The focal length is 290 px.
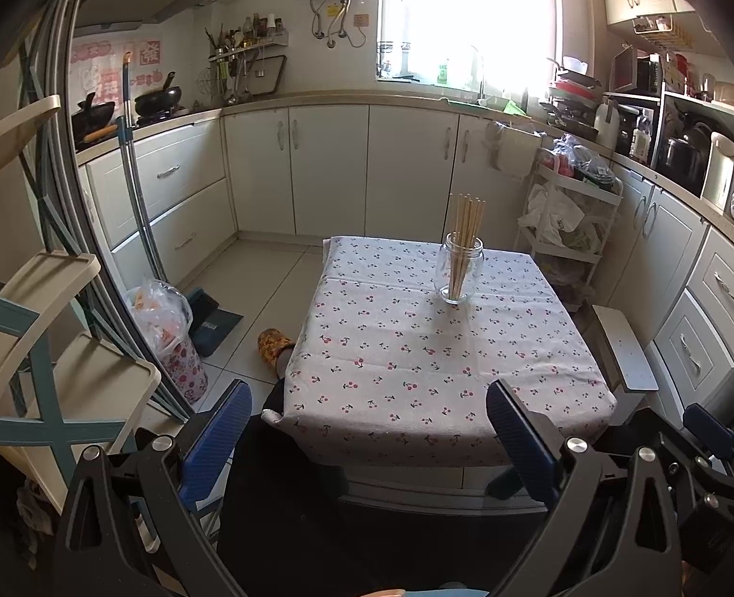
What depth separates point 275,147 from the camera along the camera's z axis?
3.974ft

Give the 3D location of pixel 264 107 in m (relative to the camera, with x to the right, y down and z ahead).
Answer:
(-0.474, -0.887, 1.087)

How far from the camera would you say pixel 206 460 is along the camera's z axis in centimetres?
6.9

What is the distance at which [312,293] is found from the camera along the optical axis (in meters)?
1.246

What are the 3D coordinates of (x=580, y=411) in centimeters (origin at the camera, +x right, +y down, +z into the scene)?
(32.3, 17.0, 33.1)

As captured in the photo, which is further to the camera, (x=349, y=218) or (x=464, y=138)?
(x=349, y=218)

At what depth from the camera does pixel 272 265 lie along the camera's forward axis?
140.4 centimetres

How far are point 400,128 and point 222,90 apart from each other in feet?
4.109

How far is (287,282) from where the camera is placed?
4.261 ft

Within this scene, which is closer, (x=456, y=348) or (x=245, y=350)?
(x=456, y=348)

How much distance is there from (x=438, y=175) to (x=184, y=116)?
115.3 centimetres

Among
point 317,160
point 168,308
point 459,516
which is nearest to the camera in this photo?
point 459,516

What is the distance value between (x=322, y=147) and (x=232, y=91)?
883mm

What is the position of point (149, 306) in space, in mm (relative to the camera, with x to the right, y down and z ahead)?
(-567, 21, 607)

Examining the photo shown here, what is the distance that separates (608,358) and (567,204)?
585mm

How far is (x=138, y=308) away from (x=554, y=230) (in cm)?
138.9

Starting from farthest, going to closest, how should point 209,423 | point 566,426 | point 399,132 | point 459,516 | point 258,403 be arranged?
point 399,132 → point 258,403 → point 459,516 → point 566,426 → point 209,423

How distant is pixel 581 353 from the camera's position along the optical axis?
16.70 inches

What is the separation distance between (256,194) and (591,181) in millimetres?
1542

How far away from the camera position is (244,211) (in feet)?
4.804

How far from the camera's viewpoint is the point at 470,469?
665 millimetres

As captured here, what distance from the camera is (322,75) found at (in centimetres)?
137.0

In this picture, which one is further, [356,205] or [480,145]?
[356,205]
